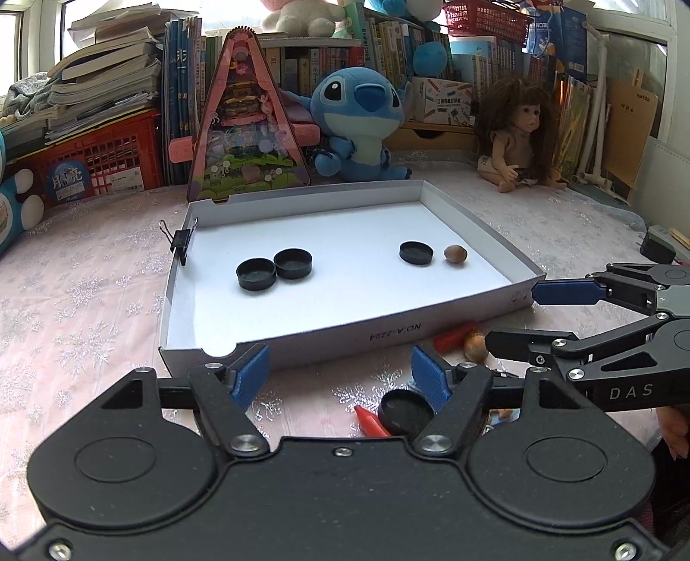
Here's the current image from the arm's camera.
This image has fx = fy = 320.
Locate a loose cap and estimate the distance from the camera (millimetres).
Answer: <405, 409>, 171 mm
